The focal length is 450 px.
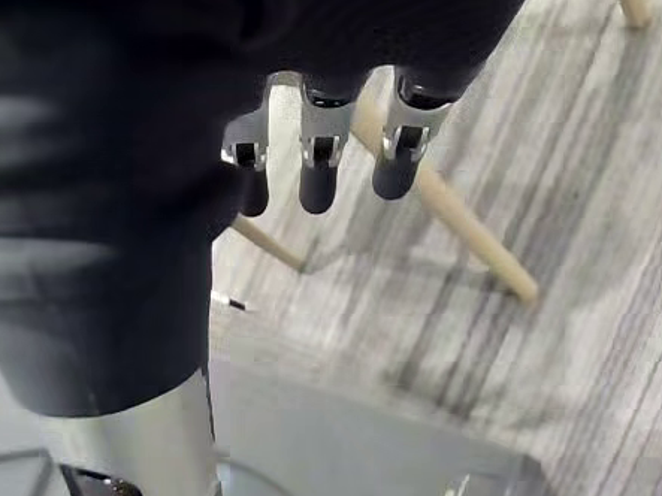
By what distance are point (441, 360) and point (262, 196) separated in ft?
1.631

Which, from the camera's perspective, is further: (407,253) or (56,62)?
(407,253)

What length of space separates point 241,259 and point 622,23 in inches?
28.26

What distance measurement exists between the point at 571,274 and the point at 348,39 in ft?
1.814

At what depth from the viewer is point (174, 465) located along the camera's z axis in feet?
0.207

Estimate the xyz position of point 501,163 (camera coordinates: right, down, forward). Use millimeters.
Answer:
(226, -111, 674)

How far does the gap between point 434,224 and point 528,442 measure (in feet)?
1.060

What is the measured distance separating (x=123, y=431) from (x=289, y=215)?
894 mm

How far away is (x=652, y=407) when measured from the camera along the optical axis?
45.1cm

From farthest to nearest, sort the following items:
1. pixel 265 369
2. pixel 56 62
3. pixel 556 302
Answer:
1. pixel 556 302
2. pixel 265 369
3. pixel 56 62

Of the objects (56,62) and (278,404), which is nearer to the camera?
(56,62)

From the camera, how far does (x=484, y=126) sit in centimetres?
72.0

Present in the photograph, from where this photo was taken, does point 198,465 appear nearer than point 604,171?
Yes

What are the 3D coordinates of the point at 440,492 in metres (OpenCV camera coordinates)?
(0.099, 0.221, 0.403)

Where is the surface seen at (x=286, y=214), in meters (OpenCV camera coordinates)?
(-0.095, -0.069, 0.955)

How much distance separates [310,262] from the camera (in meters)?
0.845

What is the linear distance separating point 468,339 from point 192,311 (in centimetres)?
57.1

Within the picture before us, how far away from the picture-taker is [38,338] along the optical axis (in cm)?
5.0

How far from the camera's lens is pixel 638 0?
0.623m

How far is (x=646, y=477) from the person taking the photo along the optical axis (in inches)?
16.87

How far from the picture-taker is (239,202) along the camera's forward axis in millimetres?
66

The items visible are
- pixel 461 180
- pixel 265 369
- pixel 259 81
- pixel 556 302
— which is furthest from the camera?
pixel 461 180

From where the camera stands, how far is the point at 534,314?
556 mm
